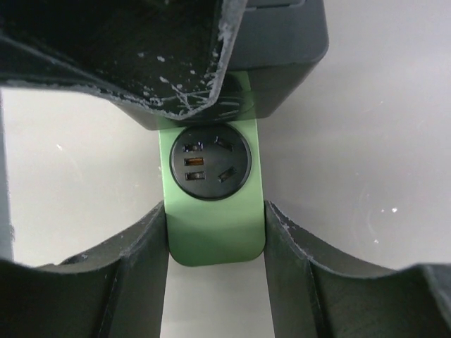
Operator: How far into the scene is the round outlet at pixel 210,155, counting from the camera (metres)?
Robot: 0.126 metres
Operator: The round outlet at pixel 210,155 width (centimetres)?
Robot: 3.6 centimetres
